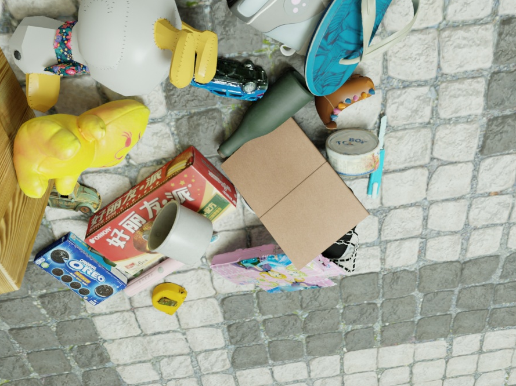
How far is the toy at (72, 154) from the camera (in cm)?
73.6
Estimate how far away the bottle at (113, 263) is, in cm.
95.9
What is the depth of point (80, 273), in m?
0.951
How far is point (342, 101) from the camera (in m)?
0.741
